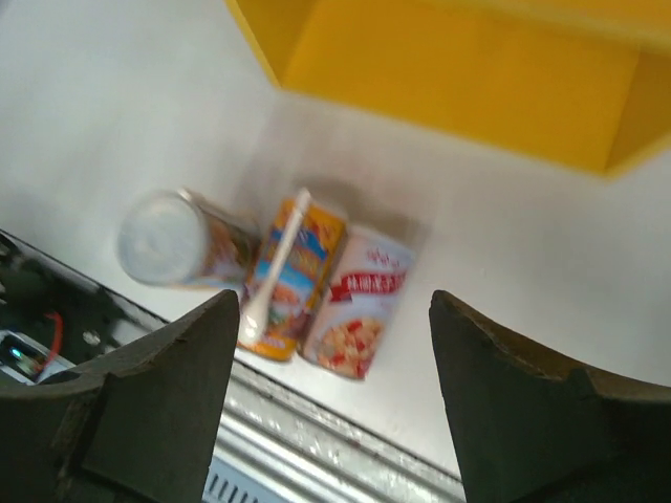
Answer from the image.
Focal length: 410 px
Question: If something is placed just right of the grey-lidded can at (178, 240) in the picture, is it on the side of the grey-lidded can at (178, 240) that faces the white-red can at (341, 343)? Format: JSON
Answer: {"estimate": "yes"}

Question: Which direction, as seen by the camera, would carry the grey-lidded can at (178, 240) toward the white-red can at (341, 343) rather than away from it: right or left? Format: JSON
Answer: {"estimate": "right"}

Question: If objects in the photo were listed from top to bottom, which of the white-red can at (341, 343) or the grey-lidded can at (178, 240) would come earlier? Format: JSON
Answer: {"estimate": "the grey-lidded can"}

